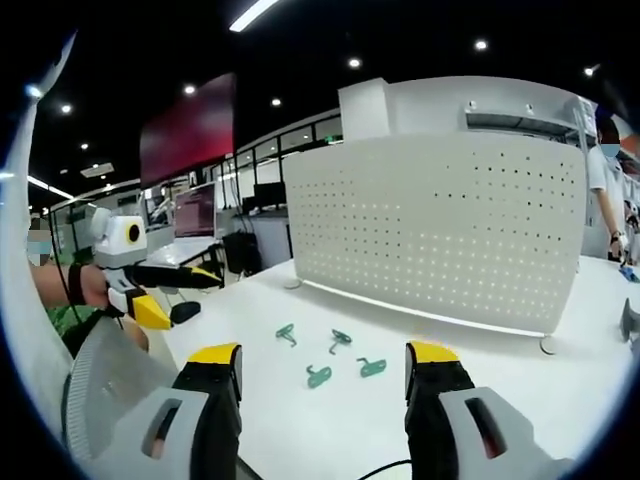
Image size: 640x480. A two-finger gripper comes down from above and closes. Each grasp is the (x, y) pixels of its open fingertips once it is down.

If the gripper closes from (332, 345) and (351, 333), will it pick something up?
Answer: Yes

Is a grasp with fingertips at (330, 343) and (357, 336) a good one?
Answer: Yes

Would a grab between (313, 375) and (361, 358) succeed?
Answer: No

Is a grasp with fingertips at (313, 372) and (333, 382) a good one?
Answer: Yes

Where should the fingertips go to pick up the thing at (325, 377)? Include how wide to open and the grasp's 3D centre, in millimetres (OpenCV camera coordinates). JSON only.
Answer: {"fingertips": [[302, 387], [337, 372]], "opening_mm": 60, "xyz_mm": [-5, 202, 277]}

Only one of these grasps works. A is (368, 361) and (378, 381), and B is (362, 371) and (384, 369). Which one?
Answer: A

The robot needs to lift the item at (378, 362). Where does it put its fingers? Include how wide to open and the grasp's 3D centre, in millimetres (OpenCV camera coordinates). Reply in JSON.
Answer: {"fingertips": [[351, 374], [394, 366]], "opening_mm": 69, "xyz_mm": [78, 193, 284]}

